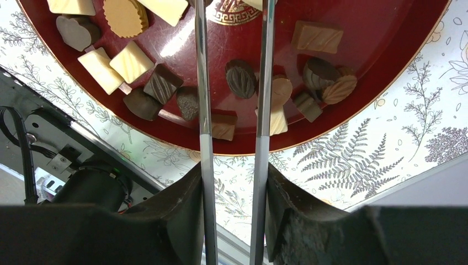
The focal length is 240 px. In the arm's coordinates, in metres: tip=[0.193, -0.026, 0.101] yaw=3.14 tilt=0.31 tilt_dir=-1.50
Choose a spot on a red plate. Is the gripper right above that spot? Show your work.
Red plate: pixel (387, 26)
Where the gripper would land: (238, 100)
Error right in the picture ≈ 0.122 m
Error up in the picture ≈ 0.067 m
Picture right, in the arm's axes = (cos(yaw), sin(yaw)) = (cos(3.14), sin(3.14)) = (-1.000, 0.002)
Picture up, in the arm's axes = (-sin(yaw), cos(yaw)) = (-0.002, -1.000)
Move = error right × picture right + error up × picture up = 0.122 × (-1.000, 0.002) + 0.067 × (-0.002, -1.000) = (-0.122, -0.067) m
Goal = tip + move = (0.193, -0.026) + (-0.122, -0.067) = (0.071, -0.093) m
Distance to move = √((-0.122)² + (-0.067)²) = 0.139 m
Lined up (within 0.02 m)? 0.139 ≥ 0.02, so no
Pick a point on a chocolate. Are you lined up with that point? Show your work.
Chocolate: pixel (241, 78)
Where the gripper would land: (238, 100)
Error right in the picture ≈ 0.003 m
Error up in the picture ≈ 0.028 m
Picture right, in the arm's axes = (cos(yaw), sin(yaw)) = (cos(3.14), sin(3.14)) = (-1.000, 0.002)
Picture up, in the arm's axes = (-sin(yaw), cos(yaw)) = (-0.002, -1.000)
Move = error right × picture right + error up × picture up = 0.003 × (-1.000, 0.002) + 0.028 × (-0.002, -1.000) = (-0.003, -0.028) m
Goal = tip + move = (0.193, -0.026) + (-0.003, -0.028) = (0.190, -0.054) m
Distance to move = √((-0.003)² + (-0.028)²) = 0.028 m
Lined up (within 0.02 m)? 0.028 ≥ 0.02, so no
